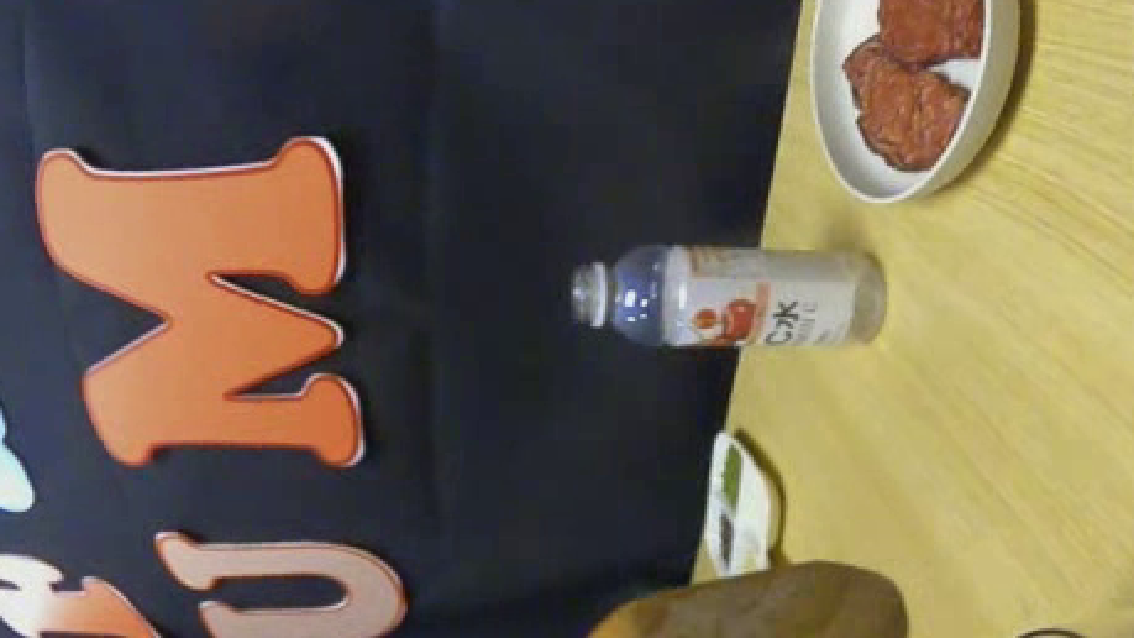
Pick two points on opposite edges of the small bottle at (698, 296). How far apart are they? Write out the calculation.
Physical size ~ 18.4 cm
Edges: (571, 296), (883, 296)
Size in pixels = 883 - 571 = 312 px
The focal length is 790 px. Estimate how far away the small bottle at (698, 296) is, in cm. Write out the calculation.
Depth = focal length * physical size / size in pixels = 790 * 18.4 / 312 = 46.6 cm
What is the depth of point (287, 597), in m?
0.878
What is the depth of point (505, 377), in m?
0.776
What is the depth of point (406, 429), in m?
0.784
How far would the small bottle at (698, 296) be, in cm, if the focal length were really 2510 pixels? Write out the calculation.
Depth = focal length * physical size / size in pixels = 2510 * 18.4 / 312 = 148.0 cm
